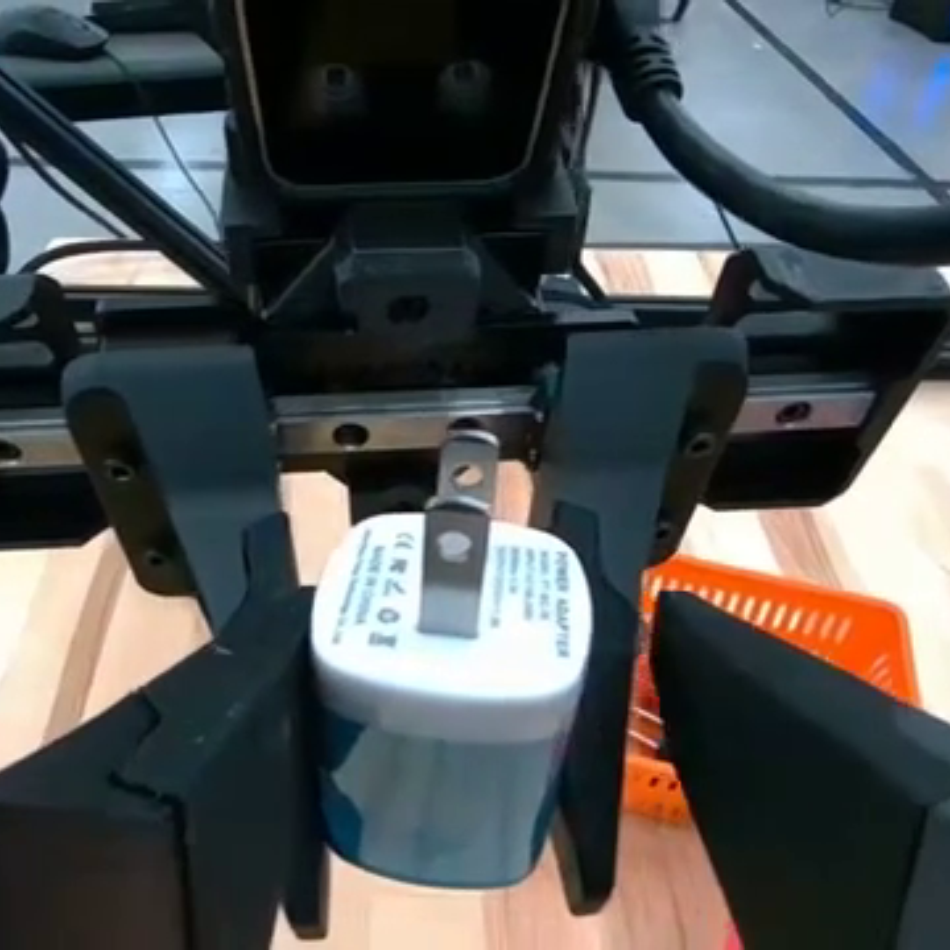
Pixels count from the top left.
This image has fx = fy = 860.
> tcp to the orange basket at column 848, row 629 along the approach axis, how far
9.5 in
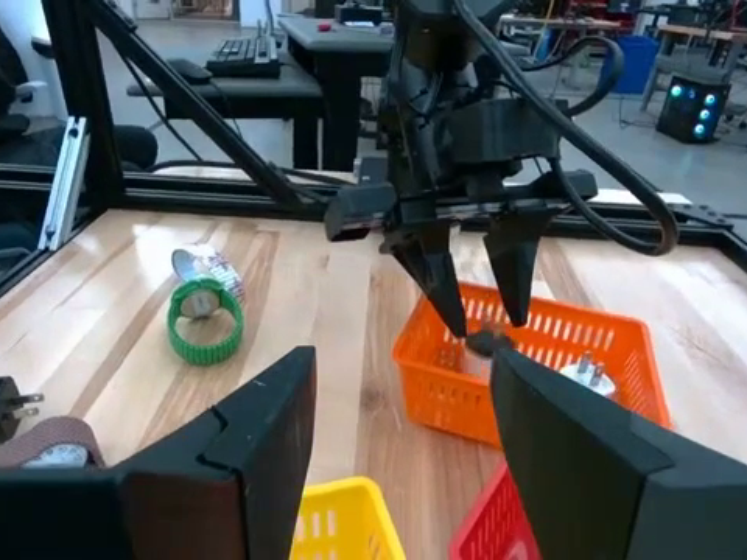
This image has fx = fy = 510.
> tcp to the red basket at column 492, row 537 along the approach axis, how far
2.9 in
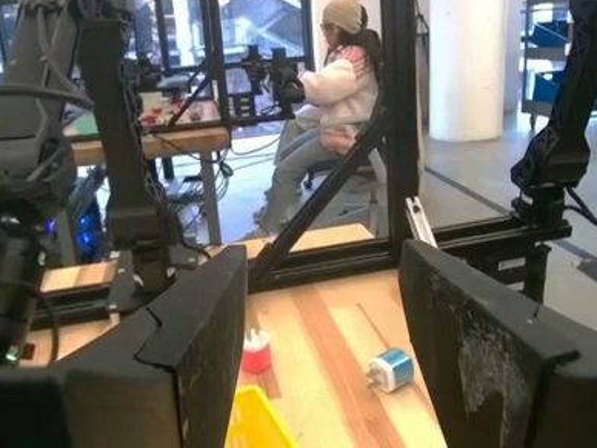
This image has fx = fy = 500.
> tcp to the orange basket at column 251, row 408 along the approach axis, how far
9.0 in
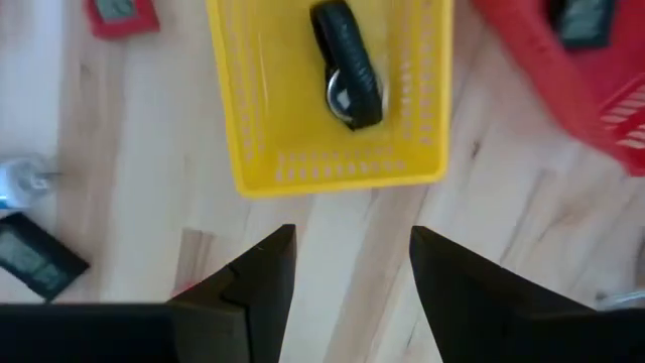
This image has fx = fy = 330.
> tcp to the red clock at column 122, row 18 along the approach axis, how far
4.3 in
